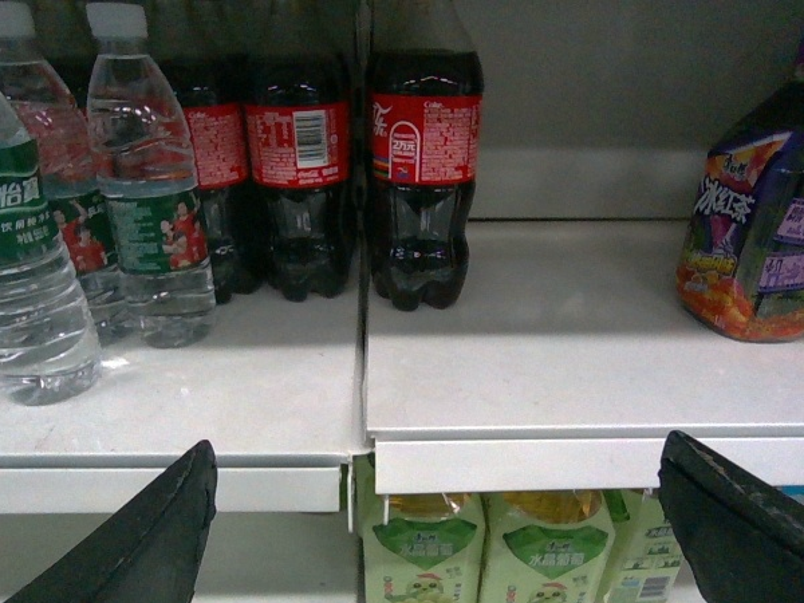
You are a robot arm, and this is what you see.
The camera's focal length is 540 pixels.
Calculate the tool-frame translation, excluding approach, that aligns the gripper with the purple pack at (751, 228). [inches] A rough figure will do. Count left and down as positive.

-9, 2

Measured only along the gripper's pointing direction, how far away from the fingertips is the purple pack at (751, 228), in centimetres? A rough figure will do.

28

